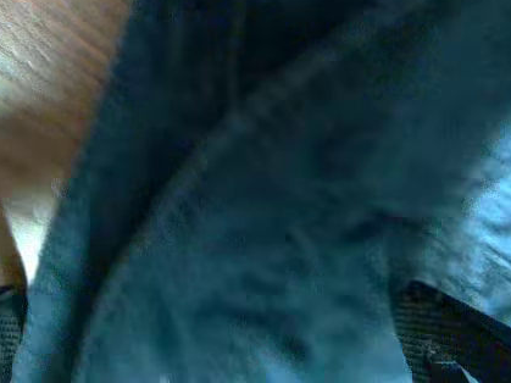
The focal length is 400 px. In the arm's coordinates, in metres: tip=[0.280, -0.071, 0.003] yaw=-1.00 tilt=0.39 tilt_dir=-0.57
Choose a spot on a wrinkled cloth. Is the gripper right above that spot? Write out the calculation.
Wrinkled cloth: at (342, 151)
Where the gripper would land: (183, 265)
Gap right in the image ≈ 0.049 m
Gap up in the image ≈ 0.029 m
Image right, in the arm's axes = (cos(yaw), sin(yaw)) = (cos(-1.00), sin(-1.00)) = (0.540, -0.841)
Image up, in the arm's axes = (-sin(yaw), cos(yaw)) = (0.841, 0.540)
Move = gap right × image right + gap up × image up = 0.049 × (0.540, -0.841) + 0.029 × (0.841, 0.540) = (0.051, -0.026) m
Goal = tip + move = (0.280, -0.071) + (0.051, -0.026) = (0.331, -0.097) m
Length of the move = √(0.051² + (-0.026)²) = 0.057 m
Lined up (within 0.02 m)? 0.057 ≥ 0.02, so no
